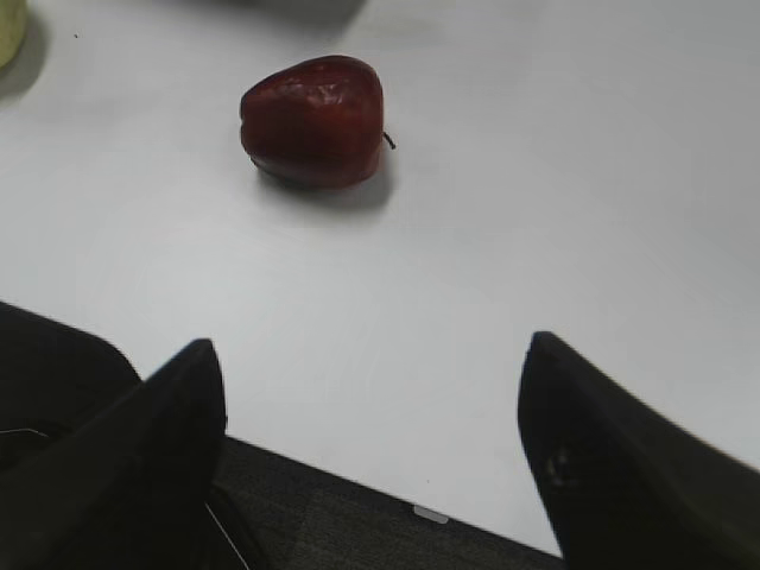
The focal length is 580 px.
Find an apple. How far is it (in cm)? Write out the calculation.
Pixel: (315, 119)
Edges: (243, 146), (383, 111)
Apparent size = sqrt((383 - 243)^2 + (146 - 111)^2) = 144 px
Physical size: about 7.3 cm
Depth = focal length * physical size / apparent size = 580 * 7.3 / 144 = 29.4 cm
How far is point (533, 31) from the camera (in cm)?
39.6
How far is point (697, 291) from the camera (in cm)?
33.2
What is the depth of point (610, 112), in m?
0.38
